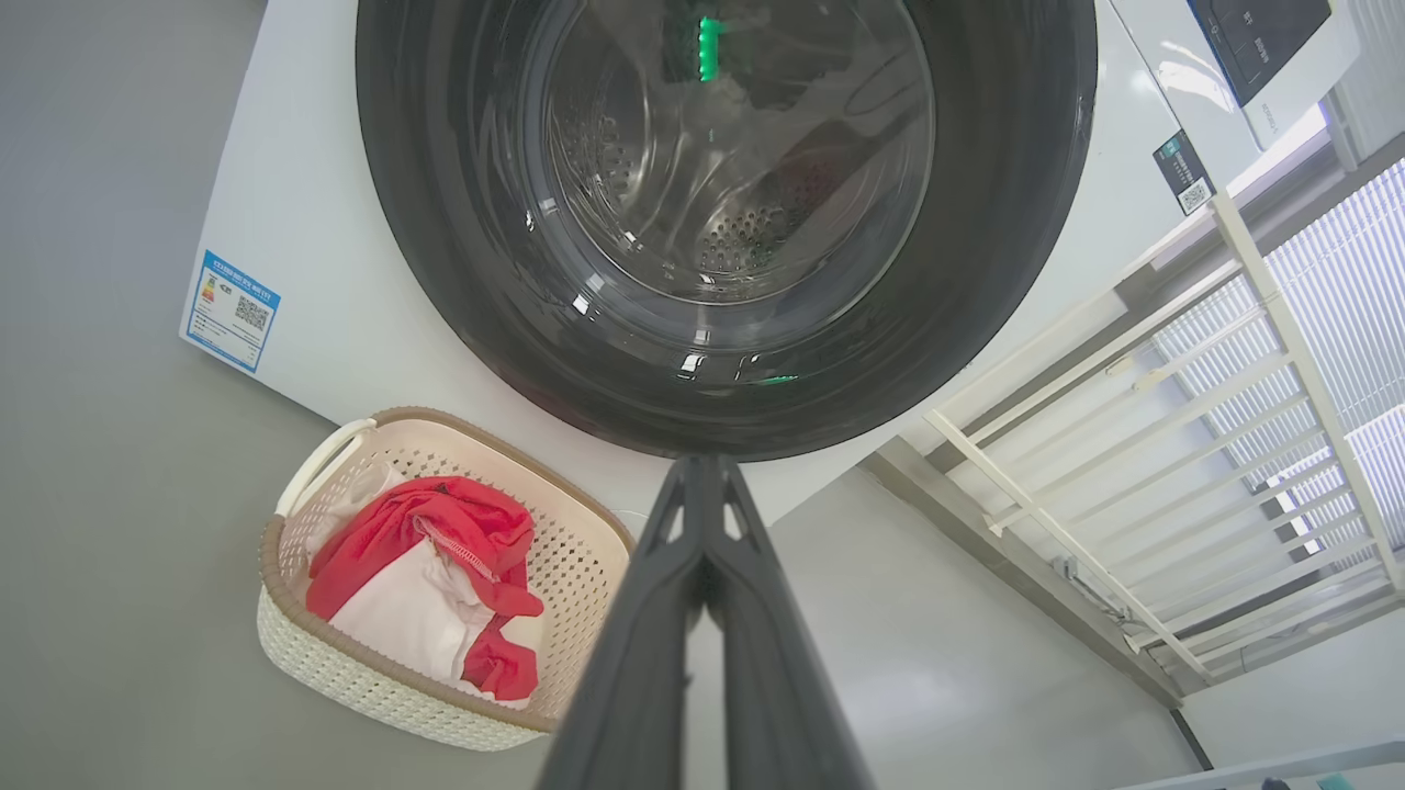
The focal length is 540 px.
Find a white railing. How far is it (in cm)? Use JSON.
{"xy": [1207, 438], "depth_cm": 157.2}
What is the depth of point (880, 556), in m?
1.28
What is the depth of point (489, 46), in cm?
33.6
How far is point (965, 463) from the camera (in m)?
1.76
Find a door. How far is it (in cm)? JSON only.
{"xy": [439, 219], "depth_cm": 38.2}
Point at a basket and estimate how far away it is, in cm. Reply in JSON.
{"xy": [373, 686], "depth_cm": 33.5}
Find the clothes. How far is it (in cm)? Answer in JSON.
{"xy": [439, 538], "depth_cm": 40.3}
